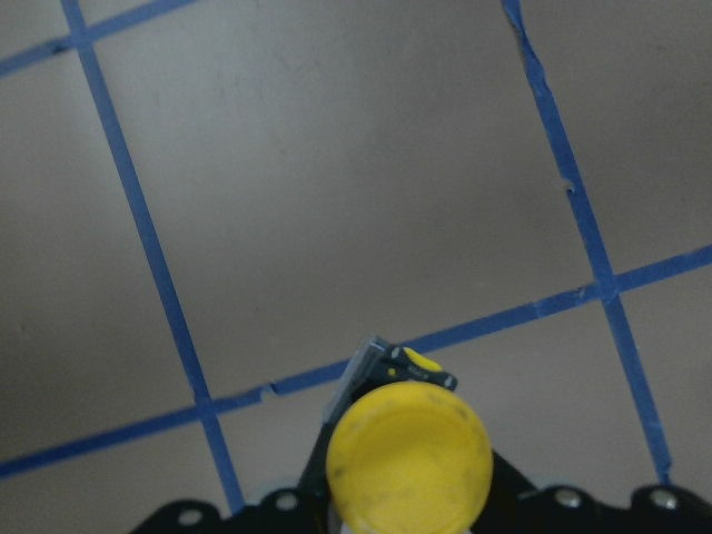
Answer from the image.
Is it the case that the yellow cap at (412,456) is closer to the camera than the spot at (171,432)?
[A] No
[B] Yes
B
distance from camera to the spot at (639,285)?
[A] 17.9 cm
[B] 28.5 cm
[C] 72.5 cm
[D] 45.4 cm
B
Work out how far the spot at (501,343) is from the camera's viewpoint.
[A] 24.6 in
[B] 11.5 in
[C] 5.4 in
B
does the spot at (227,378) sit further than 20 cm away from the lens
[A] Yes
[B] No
A
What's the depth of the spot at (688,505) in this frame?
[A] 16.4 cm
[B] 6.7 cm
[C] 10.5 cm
C
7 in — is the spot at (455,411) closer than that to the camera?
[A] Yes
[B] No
A
